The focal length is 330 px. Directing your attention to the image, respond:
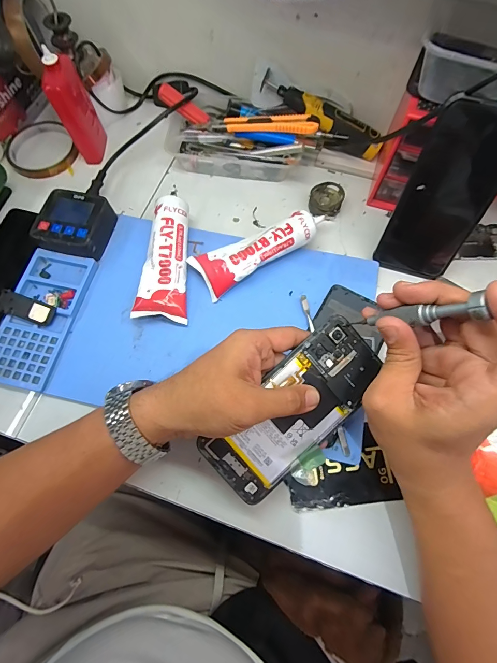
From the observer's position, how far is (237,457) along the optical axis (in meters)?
0.272

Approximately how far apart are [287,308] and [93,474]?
9.23 inches

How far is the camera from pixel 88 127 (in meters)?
0.411

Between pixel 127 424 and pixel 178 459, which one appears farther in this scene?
pixel 178 459

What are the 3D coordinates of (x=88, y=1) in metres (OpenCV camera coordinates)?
(-0.189, -0.389, 0.392)

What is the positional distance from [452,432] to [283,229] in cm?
24.6

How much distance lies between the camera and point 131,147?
423 mm

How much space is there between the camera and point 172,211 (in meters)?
0.361

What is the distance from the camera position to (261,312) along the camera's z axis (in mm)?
359

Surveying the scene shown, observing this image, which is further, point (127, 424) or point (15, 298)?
point (15, 298)

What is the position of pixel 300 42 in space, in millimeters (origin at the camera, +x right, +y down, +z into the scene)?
(58, -323, 371)

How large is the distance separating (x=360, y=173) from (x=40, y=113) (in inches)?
18.15

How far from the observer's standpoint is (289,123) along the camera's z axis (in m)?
0.397

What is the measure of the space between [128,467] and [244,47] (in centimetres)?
47.3

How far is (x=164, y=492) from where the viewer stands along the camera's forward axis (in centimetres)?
30.4

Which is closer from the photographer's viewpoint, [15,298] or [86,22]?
[15,298]

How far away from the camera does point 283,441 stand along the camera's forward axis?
276mm

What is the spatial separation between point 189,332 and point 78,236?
159 millimetres

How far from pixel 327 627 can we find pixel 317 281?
358 mm

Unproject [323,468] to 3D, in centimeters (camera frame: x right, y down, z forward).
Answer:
(7.0, 12.8, 31.0)

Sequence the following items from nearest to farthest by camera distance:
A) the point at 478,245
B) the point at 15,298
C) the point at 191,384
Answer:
the point at 191,384 → the point at 15,298 → the point at 478,245

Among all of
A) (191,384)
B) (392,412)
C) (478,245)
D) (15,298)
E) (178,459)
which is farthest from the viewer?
(478,245)

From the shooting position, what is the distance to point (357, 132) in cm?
41.3
